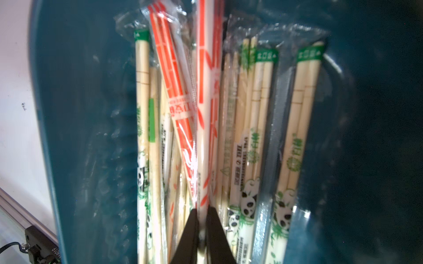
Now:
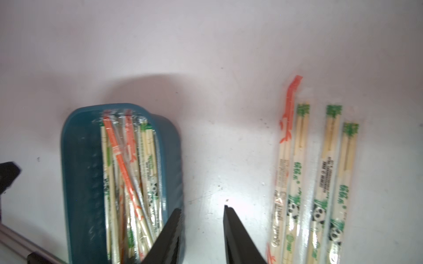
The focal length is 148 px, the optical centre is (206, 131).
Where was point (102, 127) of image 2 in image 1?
[142, 44]
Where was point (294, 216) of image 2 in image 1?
out of view
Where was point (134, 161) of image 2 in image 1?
[212, 139]
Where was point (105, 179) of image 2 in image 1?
[142, 168]
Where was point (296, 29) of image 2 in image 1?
out of view
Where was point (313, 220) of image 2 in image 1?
out of view
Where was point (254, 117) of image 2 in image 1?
out of view
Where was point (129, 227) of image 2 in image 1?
hidden
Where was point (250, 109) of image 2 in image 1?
out of view
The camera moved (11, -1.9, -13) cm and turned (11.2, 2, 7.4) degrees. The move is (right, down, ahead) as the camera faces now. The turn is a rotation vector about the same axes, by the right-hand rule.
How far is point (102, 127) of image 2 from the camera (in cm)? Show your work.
In image 1: (142, 44)
Lens distortion: small, but non-square pixels can throw off triangulation
Depth: about 22.2 cm
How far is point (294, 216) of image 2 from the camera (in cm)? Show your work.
In image 1: out of view, so can't triangulate
Depth: about 17.2 cm
